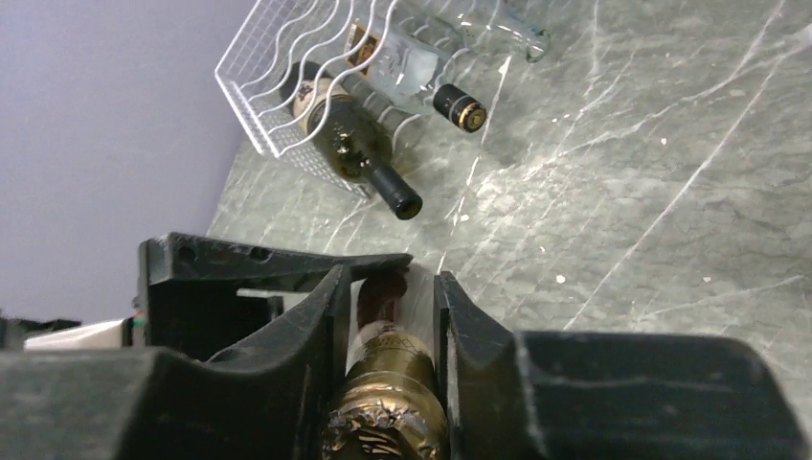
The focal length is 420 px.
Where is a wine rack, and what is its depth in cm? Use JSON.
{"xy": [287, 86], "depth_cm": 52.0}
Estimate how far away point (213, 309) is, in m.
0.192
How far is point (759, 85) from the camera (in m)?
0.287
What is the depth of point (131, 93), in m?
0.633
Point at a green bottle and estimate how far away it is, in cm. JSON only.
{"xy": [349, 144], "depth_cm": 44.1}
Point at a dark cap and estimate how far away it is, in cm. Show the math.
Location: (460, 107)
Edge pixels: (436, 93), (482, 123)
Size in pixels = √((482 - 436)² + (123 - 93)²) = 55 px
Actual size ≈ 5.2 cm
Distance from the camera = focal length × actual size / size in pixels = 420 × 5.2 / 55 = 39.7 cm
